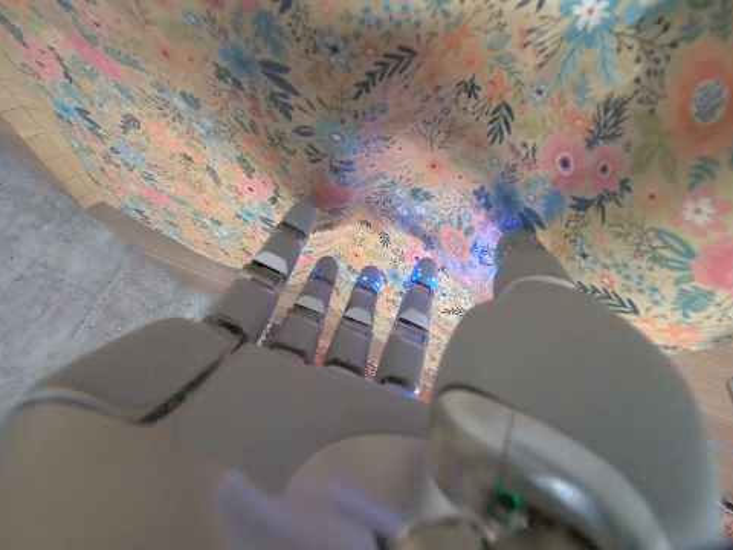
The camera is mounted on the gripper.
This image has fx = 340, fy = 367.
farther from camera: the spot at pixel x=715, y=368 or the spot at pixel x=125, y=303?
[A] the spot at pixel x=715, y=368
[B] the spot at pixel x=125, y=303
B
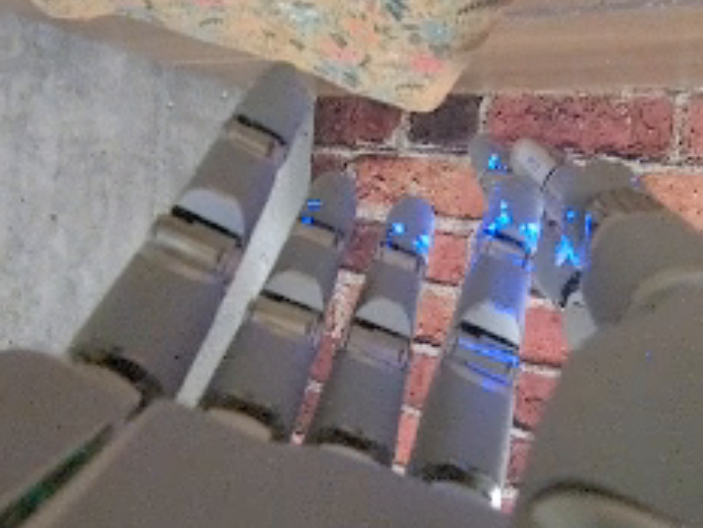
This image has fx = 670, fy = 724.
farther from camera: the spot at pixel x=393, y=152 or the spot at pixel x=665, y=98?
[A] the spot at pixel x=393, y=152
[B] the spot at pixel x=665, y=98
A
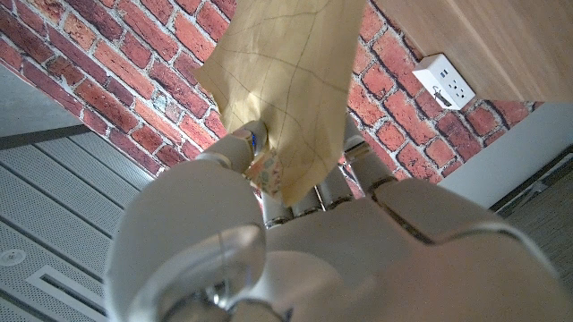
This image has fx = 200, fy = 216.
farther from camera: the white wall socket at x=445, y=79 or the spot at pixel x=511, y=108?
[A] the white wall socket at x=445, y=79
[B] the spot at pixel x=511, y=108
B
